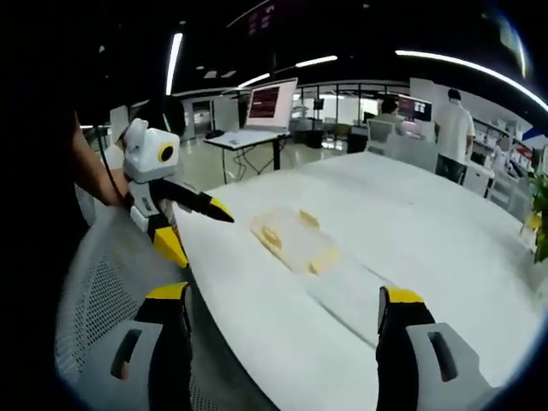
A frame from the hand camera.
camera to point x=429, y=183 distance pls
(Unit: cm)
Approximately 63.6 cm.
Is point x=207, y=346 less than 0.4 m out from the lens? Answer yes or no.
Yes.
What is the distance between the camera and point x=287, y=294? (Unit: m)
Approximately 0.248 m.
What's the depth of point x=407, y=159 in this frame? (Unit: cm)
Approximately 109.4 cm.
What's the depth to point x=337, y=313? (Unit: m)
Approximately 0.212 m.
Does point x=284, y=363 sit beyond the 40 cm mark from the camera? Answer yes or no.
No.
